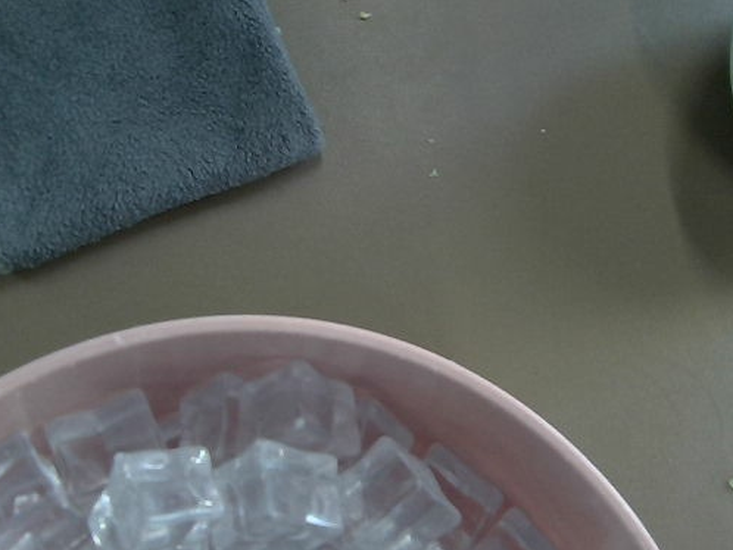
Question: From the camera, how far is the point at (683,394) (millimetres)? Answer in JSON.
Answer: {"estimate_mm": 254}

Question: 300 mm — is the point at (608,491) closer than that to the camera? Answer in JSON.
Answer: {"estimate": true}

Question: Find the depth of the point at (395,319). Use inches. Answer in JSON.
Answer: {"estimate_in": 9.8}

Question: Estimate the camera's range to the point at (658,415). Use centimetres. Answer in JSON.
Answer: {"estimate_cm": 25.1}

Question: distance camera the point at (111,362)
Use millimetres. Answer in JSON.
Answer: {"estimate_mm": 144}

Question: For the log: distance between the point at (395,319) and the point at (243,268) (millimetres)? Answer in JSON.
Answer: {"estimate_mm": 58}

